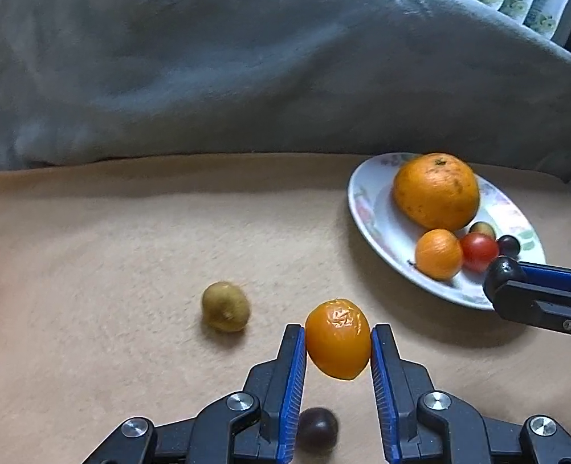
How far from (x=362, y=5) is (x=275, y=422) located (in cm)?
25.7

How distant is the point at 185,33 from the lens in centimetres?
20.8

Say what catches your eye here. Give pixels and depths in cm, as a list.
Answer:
- tan cloth [89,265]: 20.9 cm
- kiwi-like brown fruit [226,306]: 18.3 cm
- grey blanket [231,55]: 22.4 cm
- small orange mandarin [337,346]: 11.1 cm
- dark plum [317,428]: 14.4 cm

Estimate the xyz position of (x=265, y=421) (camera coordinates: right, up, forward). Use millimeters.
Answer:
(-6, -44, 74)

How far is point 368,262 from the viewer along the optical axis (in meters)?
0.246

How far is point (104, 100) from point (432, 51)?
10.15 inches

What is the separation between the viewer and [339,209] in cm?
27.9

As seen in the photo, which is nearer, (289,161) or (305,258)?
(305,258)

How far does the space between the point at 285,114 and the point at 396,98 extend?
0.097m

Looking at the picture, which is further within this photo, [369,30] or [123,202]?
[123,202]

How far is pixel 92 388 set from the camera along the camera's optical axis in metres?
0.156

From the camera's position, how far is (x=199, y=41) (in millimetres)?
214

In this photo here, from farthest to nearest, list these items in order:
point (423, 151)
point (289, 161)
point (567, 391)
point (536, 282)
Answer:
point (423, 151) > point (289, 161) > point (567, 391) > point (536, 282)

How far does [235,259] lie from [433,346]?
0.142 meters

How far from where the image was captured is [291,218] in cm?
26.5

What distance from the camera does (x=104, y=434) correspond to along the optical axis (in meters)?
0.141

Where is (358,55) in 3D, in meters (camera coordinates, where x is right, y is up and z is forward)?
(0.051, 0.134, 0.235)

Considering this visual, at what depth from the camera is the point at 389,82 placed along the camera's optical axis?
0.258 meters
